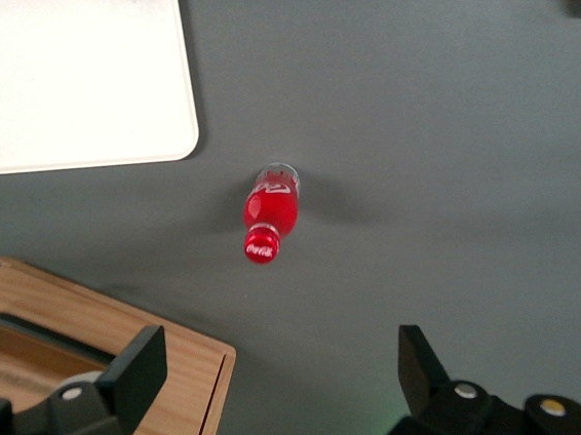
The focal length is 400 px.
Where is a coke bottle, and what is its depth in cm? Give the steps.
Pixel: (271, 204)
Edge pixels: (243, 211), (296, 215)
Span in the image = √((296 − 243)² + (215 − 211)²) = 53 px
Real span ≈ 4.9 cm
Depth = focal length × real span / span in the image = 400 × 4.9 / 53 = 37.0 cm
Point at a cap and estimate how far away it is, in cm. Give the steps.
Pixel: (262, 240)
Edge pixels: (262, 223), (262, 263)
Span in the image = 263 − 223 = 40 px
Real span ≈ 3.3 cm
Depth = focal length × real span / span in the image = 400 × 3.3 / 40 = 33.0 cm
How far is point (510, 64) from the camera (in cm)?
43.9
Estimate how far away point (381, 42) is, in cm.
43.1
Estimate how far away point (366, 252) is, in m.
0.51
